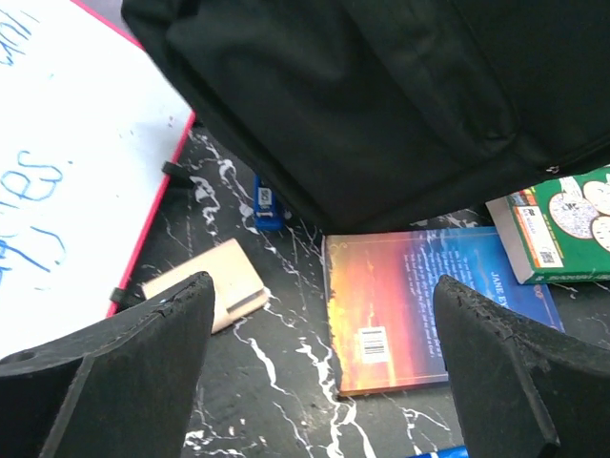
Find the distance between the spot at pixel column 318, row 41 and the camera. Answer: The spot at pixel column 318, row 41 sits about 28.2 cm away.
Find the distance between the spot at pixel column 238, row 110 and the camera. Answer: The spot at pixel column 238, row 110 sits about 34.7 cm away.
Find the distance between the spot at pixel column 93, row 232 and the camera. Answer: The spot at pixel column 93, row 232 sits about 40.7 cm away.
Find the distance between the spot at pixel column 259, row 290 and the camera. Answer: The spot at pixel column 259, row 290 sits about 41.0 cm away.
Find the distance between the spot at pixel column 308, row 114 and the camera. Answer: The spot at pixel column 308, row 114 sits about 32.6 cm away.
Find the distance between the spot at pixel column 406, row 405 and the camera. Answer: The spot at pixel column 406, row 405 sits about 35.5 cm away.
